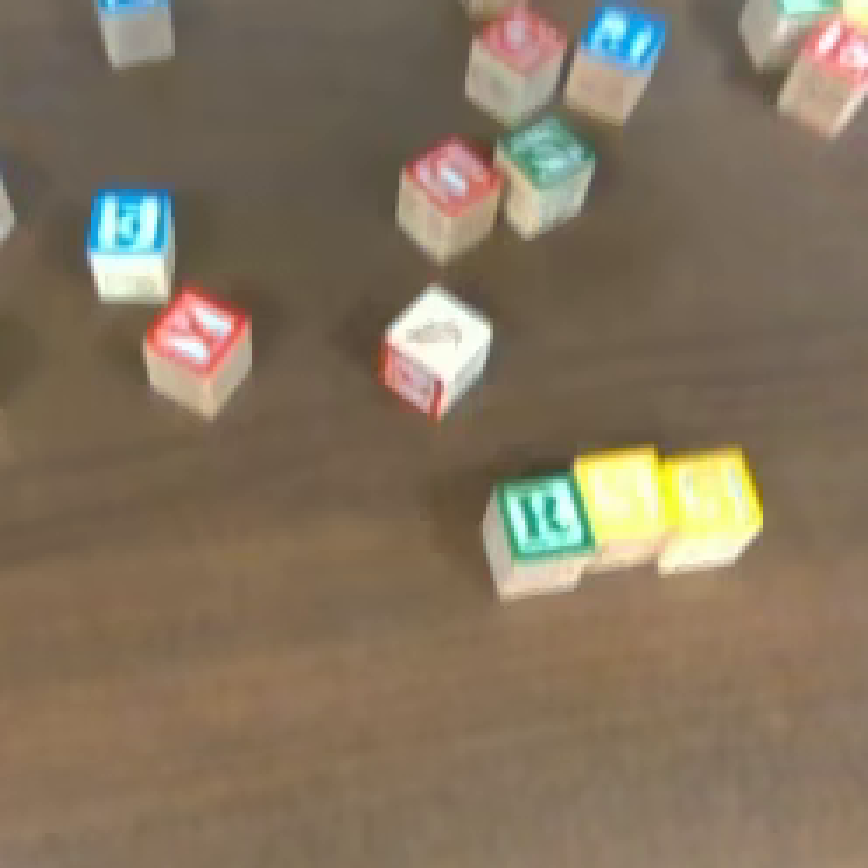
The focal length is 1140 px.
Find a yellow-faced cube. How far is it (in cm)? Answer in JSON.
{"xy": [715, 516], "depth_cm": 39.7}
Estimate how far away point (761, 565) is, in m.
0.422
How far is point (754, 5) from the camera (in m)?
0.516
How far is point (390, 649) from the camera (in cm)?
40.7
